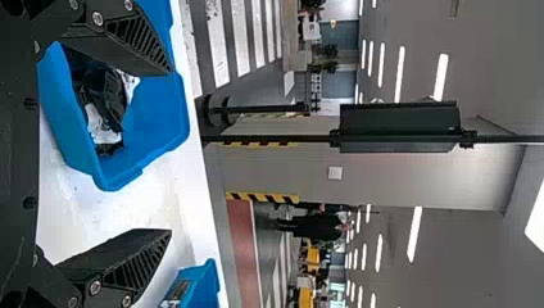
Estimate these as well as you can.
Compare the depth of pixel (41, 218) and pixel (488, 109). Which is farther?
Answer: Pixel (488, 109)
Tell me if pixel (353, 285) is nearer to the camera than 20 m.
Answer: Yes
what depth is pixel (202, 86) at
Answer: 2.46 m
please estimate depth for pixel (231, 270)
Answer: 3.24 m
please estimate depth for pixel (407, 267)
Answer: 5.24 m
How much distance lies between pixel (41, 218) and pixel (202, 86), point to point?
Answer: 2.25 m
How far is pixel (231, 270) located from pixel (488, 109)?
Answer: 3.29 m
